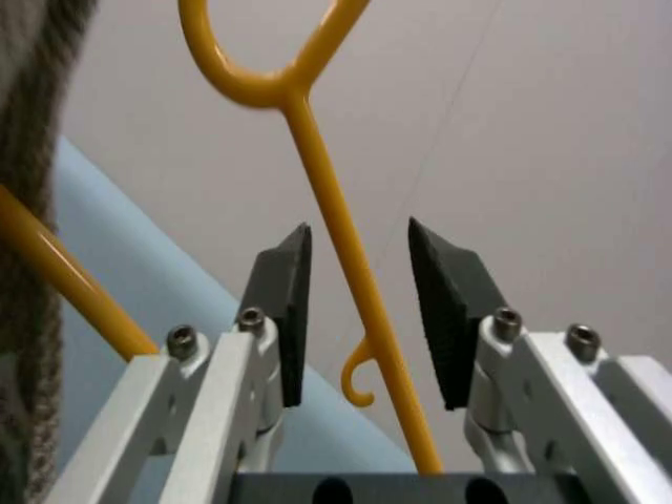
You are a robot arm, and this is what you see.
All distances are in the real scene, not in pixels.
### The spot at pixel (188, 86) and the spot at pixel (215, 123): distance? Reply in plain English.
Estimated: 0.097 meters.

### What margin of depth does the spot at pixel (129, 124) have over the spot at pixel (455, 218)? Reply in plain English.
Roughly 0.136 meters.

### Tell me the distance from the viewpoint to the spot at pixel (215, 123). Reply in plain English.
Its depth is about 0.748 meters.

